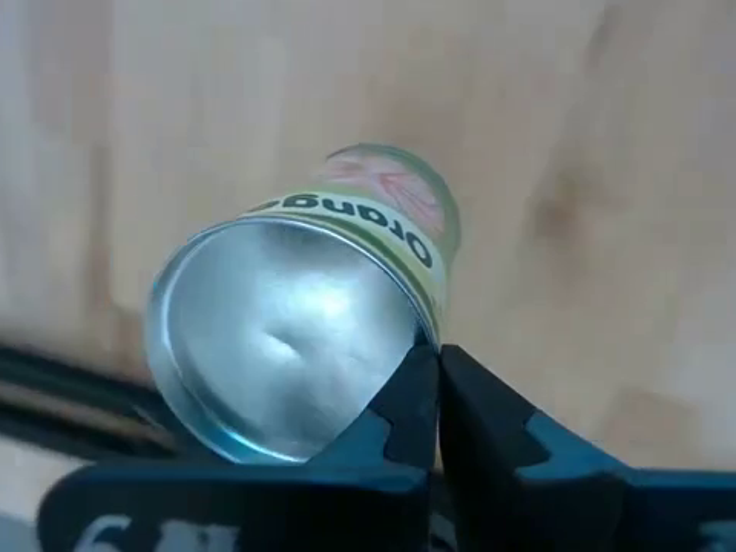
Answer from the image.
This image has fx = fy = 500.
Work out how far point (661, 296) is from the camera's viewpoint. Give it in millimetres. 273 millimetres
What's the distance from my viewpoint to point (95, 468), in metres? 0.036 metres
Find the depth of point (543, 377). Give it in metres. 0.307 metres
